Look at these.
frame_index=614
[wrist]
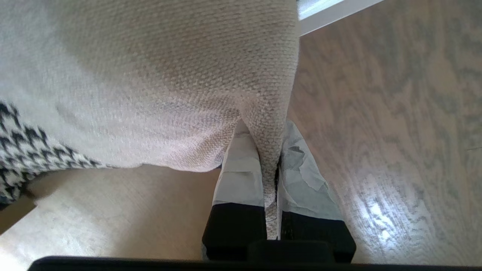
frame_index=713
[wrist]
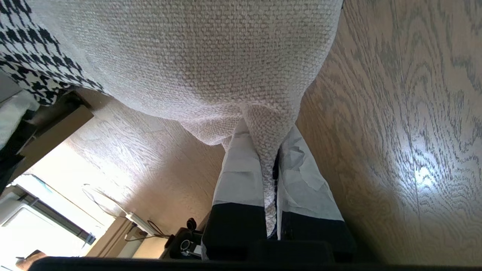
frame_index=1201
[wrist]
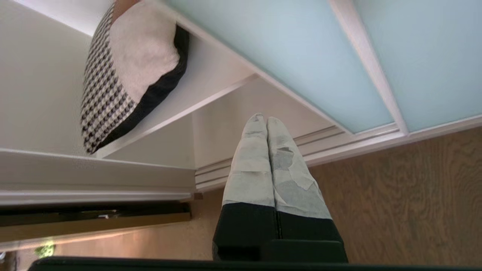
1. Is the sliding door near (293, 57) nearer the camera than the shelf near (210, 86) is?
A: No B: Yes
B
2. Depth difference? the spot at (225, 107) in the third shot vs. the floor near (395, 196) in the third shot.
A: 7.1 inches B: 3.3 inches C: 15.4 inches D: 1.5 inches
C
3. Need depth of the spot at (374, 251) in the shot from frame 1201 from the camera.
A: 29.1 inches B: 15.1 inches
A
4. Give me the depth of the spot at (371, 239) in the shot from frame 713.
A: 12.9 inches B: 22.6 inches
B
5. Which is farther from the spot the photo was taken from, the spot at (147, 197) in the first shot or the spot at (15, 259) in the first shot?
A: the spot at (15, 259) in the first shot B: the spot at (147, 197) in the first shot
A
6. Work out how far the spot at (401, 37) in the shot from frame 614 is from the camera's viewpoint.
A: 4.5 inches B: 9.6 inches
B
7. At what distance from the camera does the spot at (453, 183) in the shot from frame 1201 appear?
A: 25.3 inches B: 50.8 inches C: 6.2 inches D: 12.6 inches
A
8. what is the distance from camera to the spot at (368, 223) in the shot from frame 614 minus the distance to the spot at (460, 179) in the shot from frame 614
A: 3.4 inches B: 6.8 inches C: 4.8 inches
A
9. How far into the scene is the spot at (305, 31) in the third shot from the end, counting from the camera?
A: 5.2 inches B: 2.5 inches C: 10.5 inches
C
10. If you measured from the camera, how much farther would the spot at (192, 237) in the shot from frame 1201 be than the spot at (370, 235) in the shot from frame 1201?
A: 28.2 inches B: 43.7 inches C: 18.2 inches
C
